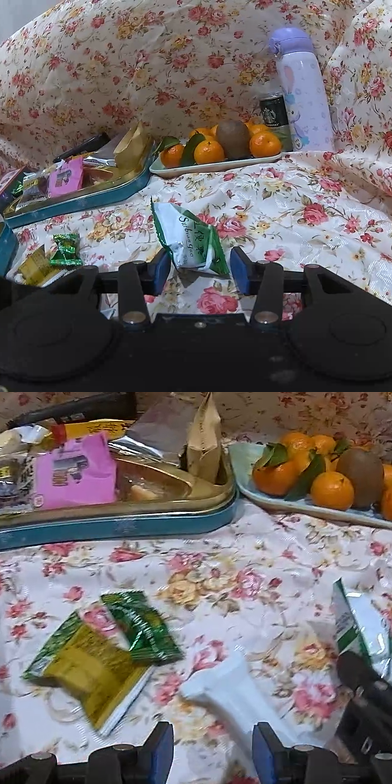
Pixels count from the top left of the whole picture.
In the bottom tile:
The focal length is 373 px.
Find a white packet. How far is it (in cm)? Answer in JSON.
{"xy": [240, 698], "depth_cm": 19.2}
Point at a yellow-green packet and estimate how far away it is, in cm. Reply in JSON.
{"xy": [90, 677], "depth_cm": 18.9}
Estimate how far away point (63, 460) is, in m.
0.26
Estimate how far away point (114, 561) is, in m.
0.26
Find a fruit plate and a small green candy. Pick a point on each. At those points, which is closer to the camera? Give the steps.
Fruit plate: at (310, 511), depth ≈ 30.2 cm
Small green candy: at (140, 628), depth ≈ 21.1 cm
Comparison: 21.1 < 30.2
Closer: small green candy
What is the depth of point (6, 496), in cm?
23.8
